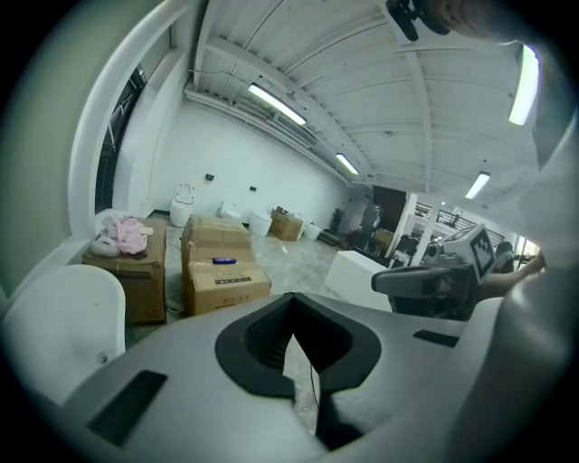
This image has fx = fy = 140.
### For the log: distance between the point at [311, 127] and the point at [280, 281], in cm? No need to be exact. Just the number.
345

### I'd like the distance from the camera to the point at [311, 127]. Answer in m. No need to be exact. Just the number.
2.89

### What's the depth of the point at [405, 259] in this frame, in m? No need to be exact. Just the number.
3.30

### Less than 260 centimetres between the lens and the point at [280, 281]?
yes

